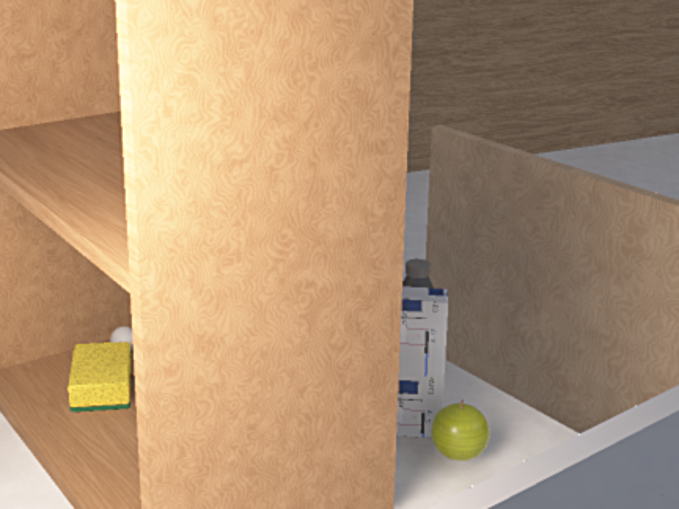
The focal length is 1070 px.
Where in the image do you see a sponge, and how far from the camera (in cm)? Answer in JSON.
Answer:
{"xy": [101, 377], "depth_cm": 123.1}

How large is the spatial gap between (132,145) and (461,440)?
21.32 inches

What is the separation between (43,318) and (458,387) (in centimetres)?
52.0

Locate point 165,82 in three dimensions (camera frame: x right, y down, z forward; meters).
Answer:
(-0.130, -0.128, 0.787)

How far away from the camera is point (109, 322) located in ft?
4.545

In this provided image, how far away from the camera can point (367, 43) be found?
0.886m

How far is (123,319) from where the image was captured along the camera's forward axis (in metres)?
1.397

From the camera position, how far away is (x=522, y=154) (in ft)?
5.248

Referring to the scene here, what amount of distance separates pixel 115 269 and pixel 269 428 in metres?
0.208

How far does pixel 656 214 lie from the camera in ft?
4.706

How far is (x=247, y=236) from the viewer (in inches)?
34.59

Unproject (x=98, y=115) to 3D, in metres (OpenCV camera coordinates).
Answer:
(-0.292, -0.168, 1.274)

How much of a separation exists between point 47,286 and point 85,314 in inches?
2.72

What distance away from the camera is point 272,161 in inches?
34.19

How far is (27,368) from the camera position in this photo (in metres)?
1.317
